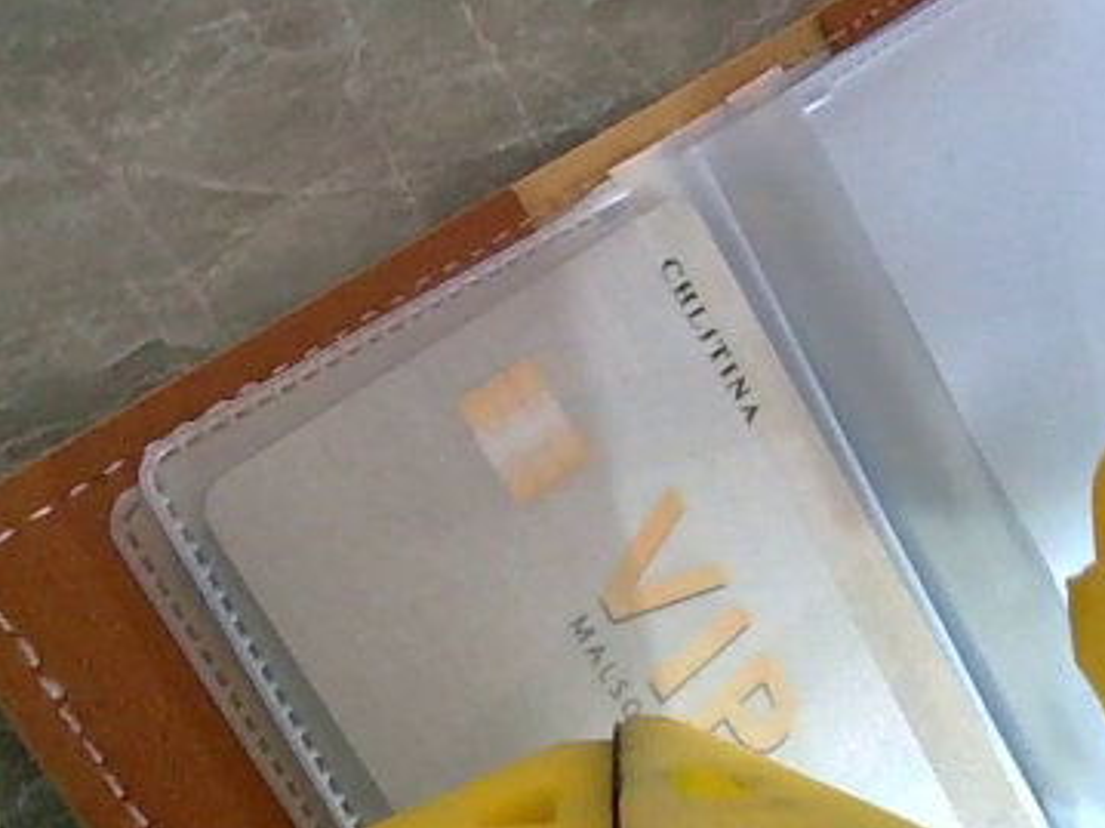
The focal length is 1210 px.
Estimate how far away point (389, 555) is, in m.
0.10
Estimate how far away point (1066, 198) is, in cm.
14.1
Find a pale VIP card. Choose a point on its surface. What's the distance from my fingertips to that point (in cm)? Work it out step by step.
Where the fingertips would meet: pixel (637, 789), depth ~ 9.4 cm
Pale VIP card: pixel (580, 521), depth ~ 10.7 cm
Ahead = object depth - fingertip depth = 10.7 - 9.4 = 1.3 cm
Right of the fingertips ~ -0.5 cm
Down from the fingertips ~ -1.9 cm
Total distance = sqrt(ahead**2 + right**2 + down**2) = sqrt(1.3**2 + (-0.5)**2 + (-1.9)**2) = 2.4 cm
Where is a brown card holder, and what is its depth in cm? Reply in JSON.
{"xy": [26, 583], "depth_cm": 9.1}
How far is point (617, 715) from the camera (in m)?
0.11
